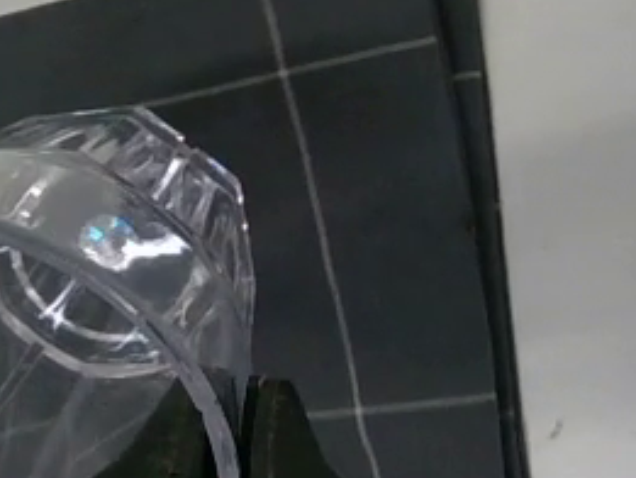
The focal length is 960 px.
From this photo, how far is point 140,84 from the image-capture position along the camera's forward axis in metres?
0.246

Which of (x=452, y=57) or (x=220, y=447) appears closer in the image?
(x=220, y=447)

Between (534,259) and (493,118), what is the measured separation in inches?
1.45

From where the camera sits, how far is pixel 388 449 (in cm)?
25.3

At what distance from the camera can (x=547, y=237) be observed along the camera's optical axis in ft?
0.792

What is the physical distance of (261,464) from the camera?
10.4 cm

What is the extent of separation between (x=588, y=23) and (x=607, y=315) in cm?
7.1

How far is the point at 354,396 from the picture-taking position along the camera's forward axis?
0.827 feet

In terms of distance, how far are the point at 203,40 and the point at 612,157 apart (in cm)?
10.5

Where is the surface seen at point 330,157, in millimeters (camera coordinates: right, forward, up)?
(3, 243, 20)

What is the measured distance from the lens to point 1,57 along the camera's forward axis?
25.2 cm

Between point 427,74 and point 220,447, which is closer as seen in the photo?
point 220,447

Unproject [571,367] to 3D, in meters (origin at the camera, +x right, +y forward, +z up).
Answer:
(0.064, 0.245, -0.033)

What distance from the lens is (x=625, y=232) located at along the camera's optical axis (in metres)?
0.237

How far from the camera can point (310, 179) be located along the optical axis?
0.802 feet

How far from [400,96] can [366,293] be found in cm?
5.1

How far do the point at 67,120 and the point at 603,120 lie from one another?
135mm

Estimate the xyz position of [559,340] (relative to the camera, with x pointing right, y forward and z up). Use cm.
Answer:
(6.1, 24.5, -2.6)

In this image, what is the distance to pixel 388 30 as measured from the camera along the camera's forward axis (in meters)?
0.234

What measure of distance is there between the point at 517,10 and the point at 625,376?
9.4cm

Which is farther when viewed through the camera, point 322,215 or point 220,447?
point 322,215
